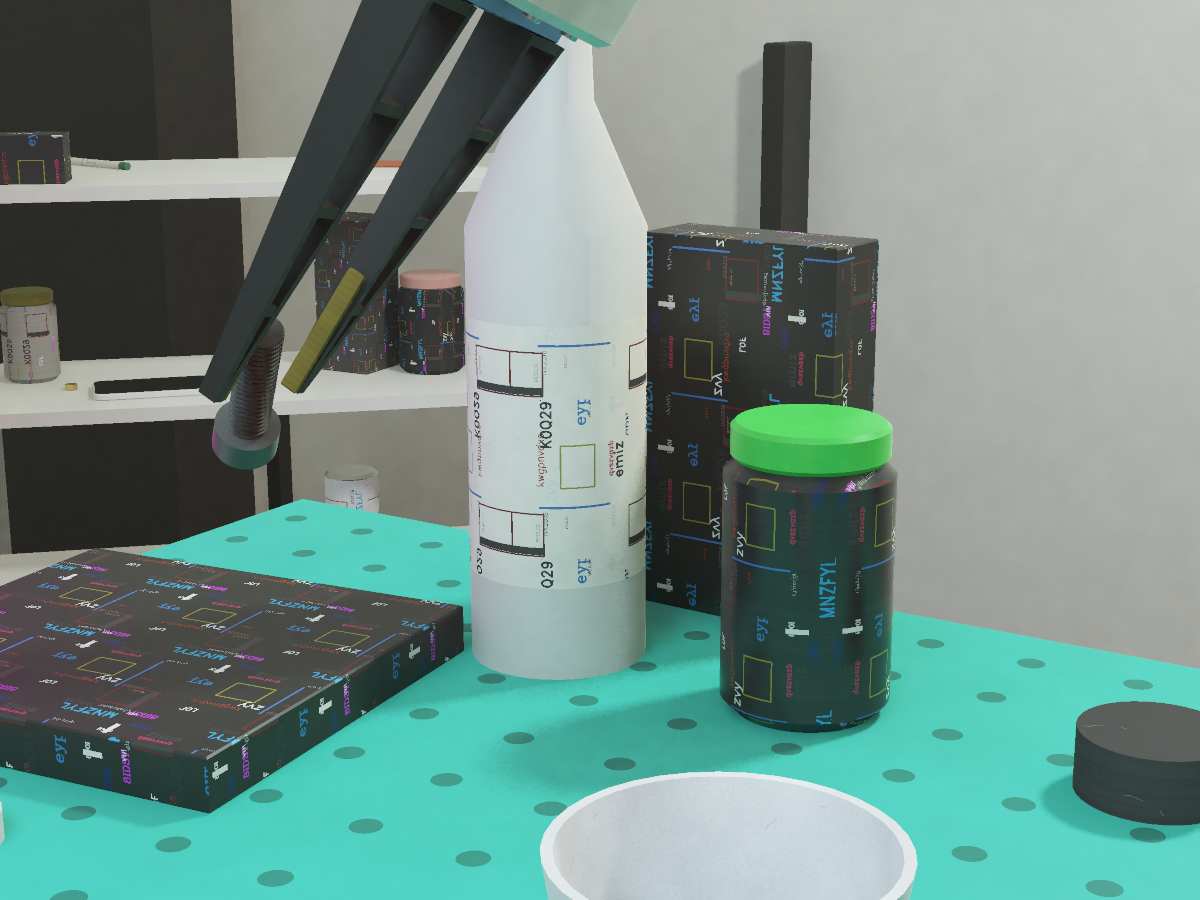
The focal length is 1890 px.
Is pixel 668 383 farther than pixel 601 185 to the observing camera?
Yes

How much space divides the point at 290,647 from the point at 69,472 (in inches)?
103.94

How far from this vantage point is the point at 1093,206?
121.77 inches

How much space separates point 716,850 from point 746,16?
300.4 cm

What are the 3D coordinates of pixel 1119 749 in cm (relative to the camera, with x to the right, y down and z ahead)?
(18.2, 10.5, 66.0)

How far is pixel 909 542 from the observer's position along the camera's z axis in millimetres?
3402

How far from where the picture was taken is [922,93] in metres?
3.212

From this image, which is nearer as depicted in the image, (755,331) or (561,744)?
(561,744)

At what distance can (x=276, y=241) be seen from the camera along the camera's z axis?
47.6 centimetres

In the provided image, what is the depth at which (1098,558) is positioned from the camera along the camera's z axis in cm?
321.4

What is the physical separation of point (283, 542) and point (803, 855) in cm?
54.3

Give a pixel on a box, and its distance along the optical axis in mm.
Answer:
(196,671), 741 mm

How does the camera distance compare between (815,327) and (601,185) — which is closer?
(601,185)

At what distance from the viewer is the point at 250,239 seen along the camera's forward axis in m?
4.115

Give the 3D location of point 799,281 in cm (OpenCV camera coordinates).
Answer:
(8.6, -7.2, 80.9)

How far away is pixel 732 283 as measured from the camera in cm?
82.9

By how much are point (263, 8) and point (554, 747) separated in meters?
3.471

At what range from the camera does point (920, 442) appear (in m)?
3.349
